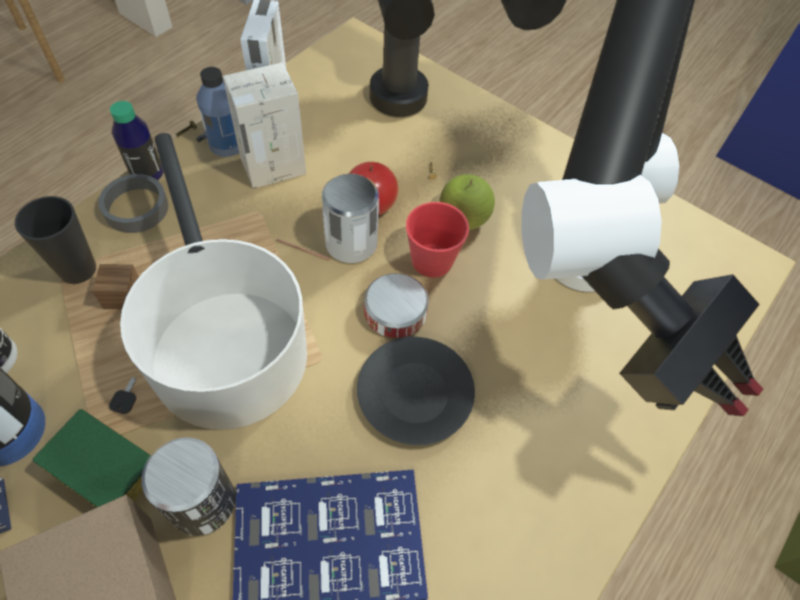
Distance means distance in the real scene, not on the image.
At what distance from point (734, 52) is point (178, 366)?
2781mm

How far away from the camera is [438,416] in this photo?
2.621ft

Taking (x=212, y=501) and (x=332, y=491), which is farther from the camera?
(x=332, y=491)

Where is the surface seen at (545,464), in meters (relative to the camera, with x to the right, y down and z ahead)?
(0.173, 0.196, 0.778)

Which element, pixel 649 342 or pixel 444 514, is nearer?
pixel 649 342

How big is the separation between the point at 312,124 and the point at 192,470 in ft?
2.05

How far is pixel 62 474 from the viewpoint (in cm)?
70.9

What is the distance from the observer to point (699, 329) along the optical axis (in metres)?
0.56

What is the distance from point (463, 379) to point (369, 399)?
4.74 inches

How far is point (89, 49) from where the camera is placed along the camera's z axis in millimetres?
2551

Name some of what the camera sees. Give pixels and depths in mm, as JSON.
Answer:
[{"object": "bottle", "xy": [216, 113], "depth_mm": 947}, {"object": "can", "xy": [350, 217], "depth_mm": 833}]

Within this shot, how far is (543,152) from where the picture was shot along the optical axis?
1058mm

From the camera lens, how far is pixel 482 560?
28.19 inches

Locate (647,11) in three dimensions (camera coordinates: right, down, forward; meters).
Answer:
(0.217, -0.253, 0.573)

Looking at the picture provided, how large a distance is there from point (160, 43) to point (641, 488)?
2525 millimetres

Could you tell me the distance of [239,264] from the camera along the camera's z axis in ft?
2.71

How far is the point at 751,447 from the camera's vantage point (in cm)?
179.2

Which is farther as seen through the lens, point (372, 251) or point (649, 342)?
point (372, 251)
